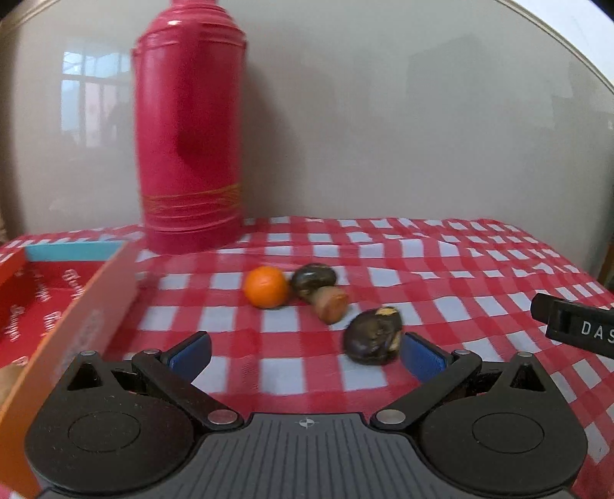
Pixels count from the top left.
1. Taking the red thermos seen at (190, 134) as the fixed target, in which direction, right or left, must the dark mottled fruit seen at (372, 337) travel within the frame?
left
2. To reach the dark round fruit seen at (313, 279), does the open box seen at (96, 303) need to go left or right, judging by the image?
right
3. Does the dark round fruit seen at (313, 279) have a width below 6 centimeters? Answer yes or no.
yes
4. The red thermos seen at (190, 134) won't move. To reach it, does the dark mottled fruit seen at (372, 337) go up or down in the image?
up
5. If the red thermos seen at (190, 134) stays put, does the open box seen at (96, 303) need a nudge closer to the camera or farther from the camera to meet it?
farther
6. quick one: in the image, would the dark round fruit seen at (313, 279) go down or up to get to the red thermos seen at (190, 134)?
up
